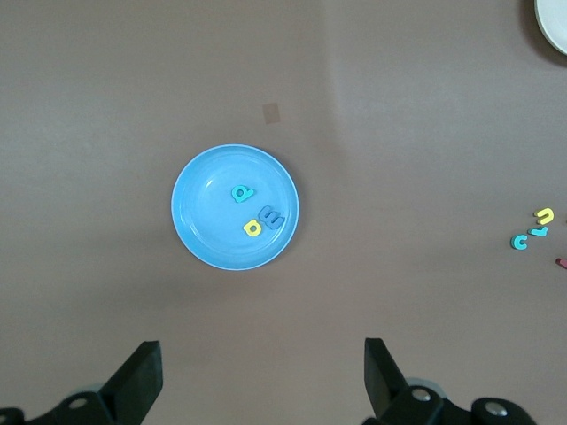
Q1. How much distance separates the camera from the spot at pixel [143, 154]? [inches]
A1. 21.6 inches from the camera.

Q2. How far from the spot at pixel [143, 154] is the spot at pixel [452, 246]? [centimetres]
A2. The distance is about 52.7 centimetres.

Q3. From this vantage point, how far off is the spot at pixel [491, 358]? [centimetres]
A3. About 59.9 centimetres.

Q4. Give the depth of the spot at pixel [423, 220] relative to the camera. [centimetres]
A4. Maybe 56.3 centimetres.

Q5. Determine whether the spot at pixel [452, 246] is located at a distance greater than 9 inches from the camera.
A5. yes

